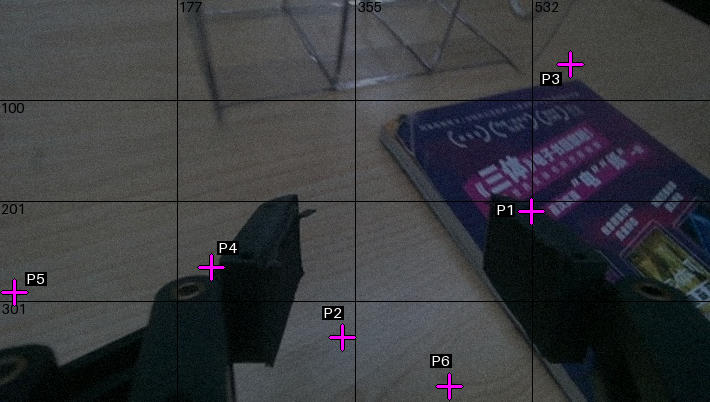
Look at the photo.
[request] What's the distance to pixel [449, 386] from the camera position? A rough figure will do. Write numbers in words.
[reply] Fifteen centimetres.
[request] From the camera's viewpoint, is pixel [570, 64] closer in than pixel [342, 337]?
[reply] No.
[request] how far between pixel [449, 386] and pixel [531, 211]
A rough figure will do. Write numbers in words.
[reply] Nine centimetres.
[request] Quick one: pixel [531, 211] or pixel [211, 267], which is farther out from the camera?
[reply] Pixel [211, 267].
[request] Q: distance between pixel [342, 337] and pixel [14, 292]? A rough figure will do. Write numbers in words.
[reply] Fourteen centimetres.
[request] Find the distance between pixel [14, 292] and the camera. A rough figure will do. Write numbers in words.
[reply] Fifteen centimetres.
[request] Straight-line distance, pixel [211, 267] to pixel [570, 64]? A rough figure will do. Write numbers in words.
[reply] Thirty-three centimetres.
